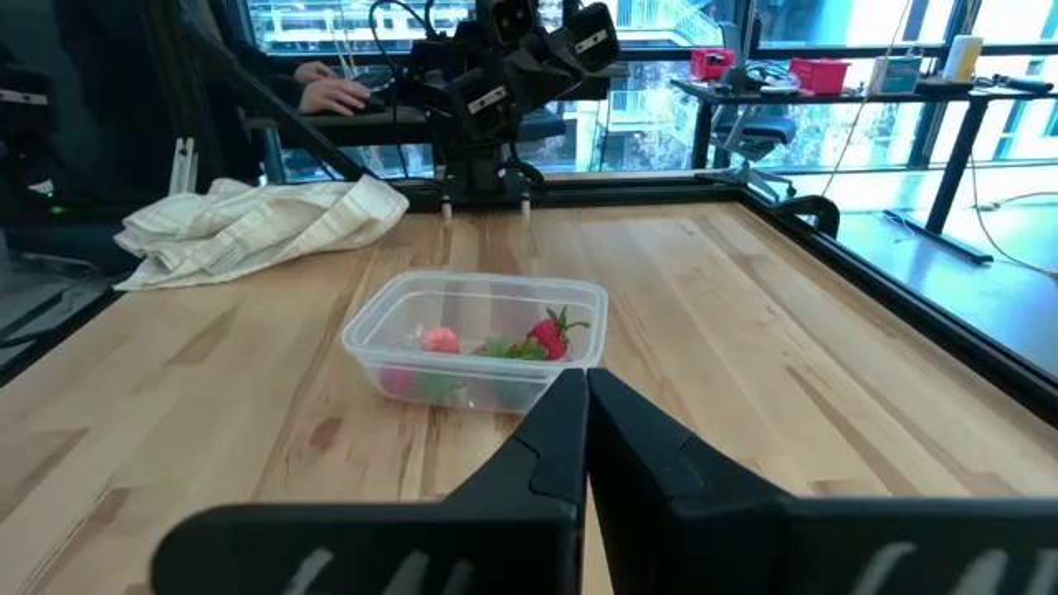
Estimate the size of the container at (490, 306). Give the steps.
Physical size ≈ 17.0 cm
Edges: (343, 332), (600, 350)
Size in the image = sqrt((600 - 343)^2 + (350 - 332)^2) = 258 px
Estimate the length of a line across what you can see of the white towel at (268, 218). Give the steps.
Physical size ≈ 28.9 cm
Edges: (133, 253), (390, 187)
Size in the image = sqrt((390 - 133)^2 + (253 - 187)^2) = 265 px
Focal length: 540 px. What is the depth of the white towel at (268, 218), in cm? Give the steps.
Distance = focal length * physical size / size in the image = 540 * 28.9 / 265 = 58.9 cm
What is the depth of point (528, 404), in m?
0.349
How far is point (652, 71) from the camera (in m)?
3.375
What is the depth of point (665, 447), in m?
0.071
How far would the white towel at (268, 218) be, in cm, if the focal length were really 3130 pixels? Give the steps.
Distance = focal length * physical size / size in the image = 3130 * 28.9 / 265 = 341.3 cm
